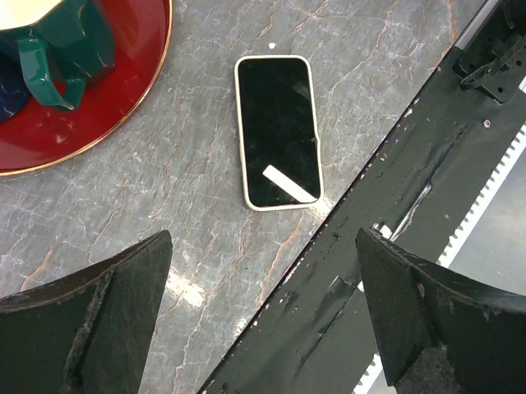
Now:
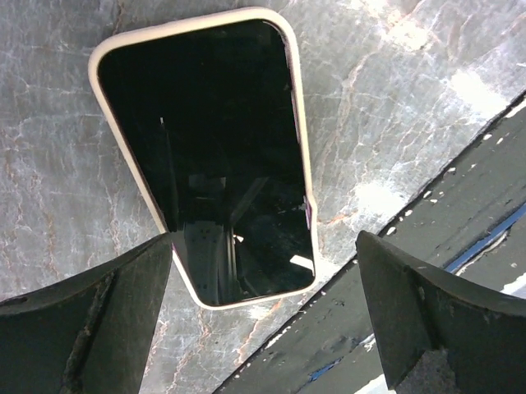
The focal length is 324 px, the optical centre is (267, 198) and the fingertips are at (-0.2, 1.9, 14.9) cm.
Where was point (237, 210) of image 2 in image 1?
[280, 136]
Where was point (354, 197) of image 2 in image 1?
[339, 150]
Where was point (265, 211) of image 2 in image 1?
[294, 138]
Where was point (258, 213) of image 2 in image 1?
[290, 139]
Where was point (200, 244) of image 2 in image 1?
[258, 152]
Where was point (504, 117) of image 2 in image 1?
[403, 117]
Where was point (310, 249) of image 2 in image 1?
[317, 170]
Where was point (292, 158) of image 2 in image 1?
[308, 112]
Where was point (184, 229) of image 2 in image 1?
[252, 142]
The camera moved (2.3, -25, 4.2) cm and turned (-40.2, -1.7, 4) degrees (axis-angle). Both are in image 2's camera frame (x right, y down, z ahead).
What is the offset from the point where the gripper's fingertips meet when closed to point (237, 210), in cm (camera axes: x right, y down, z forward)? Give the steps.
In image 1: (280, 136)
Lens distortion: small
Without the rotation = (280, 136) rotated by (40.2, 1.7, -4) degrees = (282, -205)
Shift in y = -205 − 210 = -415 px
Pixels from centre = -205 − 198 = -403 px
Depth = (focal length × move down − pixels from centre × move ahead) / shift = (324 × (-25) − (-403) × 4.2) / (-415) = (-8100 − (-1692.6)) / (-415) = -6407.4 / (-415) = 15.4 cm
Right of the camera = (x − centre x) × depth / focal length = (237 − 267) × 15.4 / 324 = -1.4 cm
Down from the camera = (y − centre y) × depth / focal length = (210 − 198) × 15.4 / 324 = 0.6 cm
Offset = (right, down, depth) − fingertips = (-1.4, 0.6, 15.4) − (-0.2, 1.9, 14.9) = (-1.2, -1.3, 0.5) cm
Between the fingers? maybe
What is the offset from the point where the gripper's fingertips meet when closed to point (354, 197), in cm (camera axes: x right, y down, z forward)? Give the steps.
In image 1: (339, 150)
Lens distortion: small
Without the rotation = (339, 150) rotated by (40.2, 1.7, -4) degrees = (373, -182)
Shift in y = -182 − 197 = -379 px
Pixels from centre = -182 − 198 = -380 px
Depth = (focal length × move down − pixels from centre × move ahead) / shift = (324 × (-25) − (-380) × 4.2) / (-379) = (-8100 − (-1596)) / (-379) = -6504 / (-379) = 17.2 cm
Right of the camera = (x − centre x) × depth / focal length = (354 − 267) × 17.2 / 324 = 4.6 cm
Down from the camera = (y − centre y) × depth / focal length = (197 − 198) × 17.2 / 324 = -0.1 cm
Offset = (right, down, depth) − fingertips = (4.6, -0.1, 17.2) − (-0.2, 1.9, 14.9) = (4.8, -2.0, 2.3) cm
Between the fingers? no
